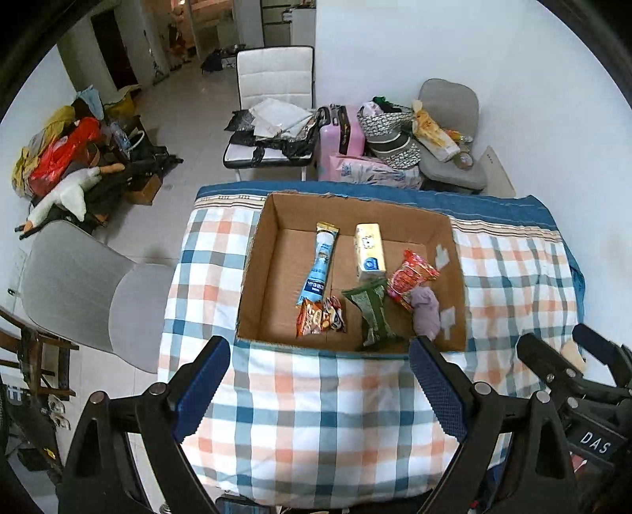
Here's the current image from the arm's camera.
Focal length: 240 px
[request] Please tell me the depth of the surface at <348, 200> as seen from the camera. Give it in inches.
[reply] 15.6
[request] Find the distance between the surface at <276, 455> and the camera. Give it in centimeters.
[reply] 30.8
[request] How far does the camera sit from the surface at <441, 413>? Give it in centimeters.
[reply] 7.4
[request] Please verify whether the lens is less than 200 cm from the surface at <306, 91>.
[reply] yes
